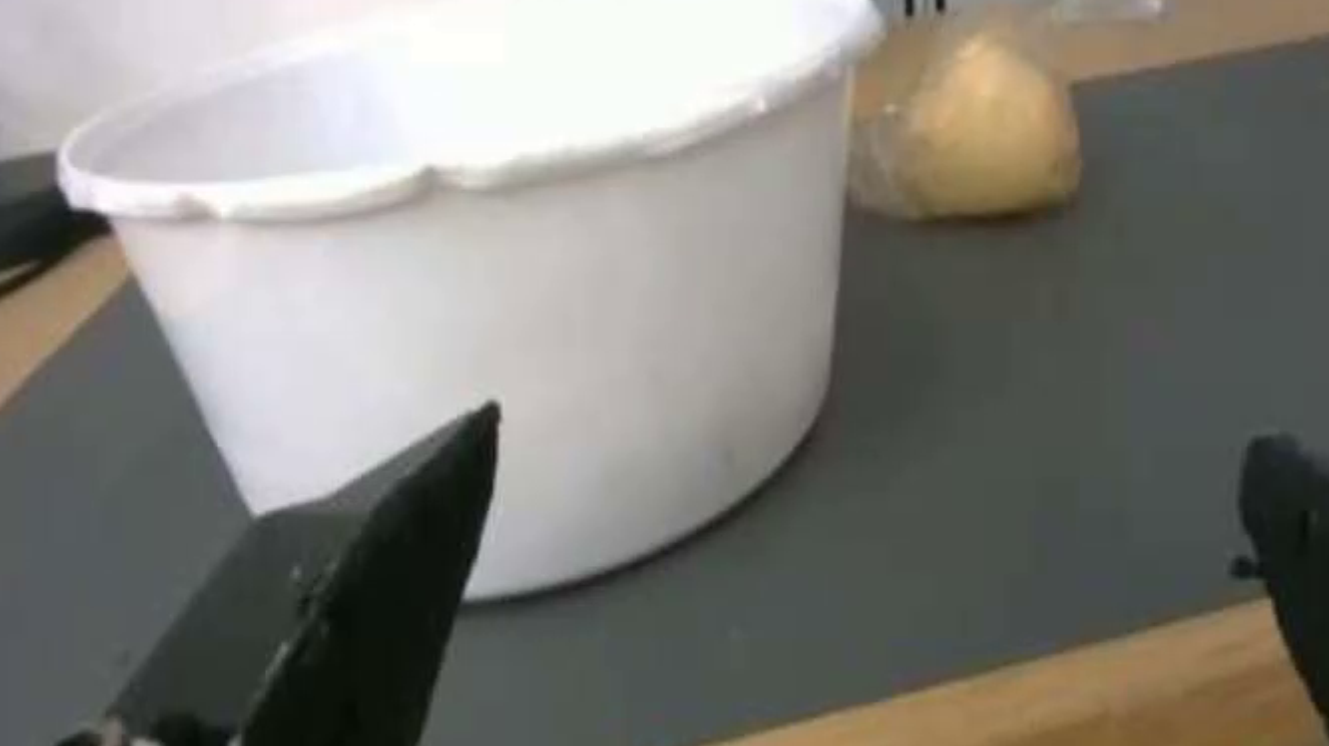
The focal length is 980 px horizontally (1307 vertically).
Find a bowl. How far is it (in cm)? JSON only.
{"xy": [513, 266], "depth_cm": 22.0}
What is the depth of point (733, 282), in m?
0.254
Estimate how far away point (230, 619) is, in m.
0.089
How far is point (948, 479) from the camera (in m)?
0.290
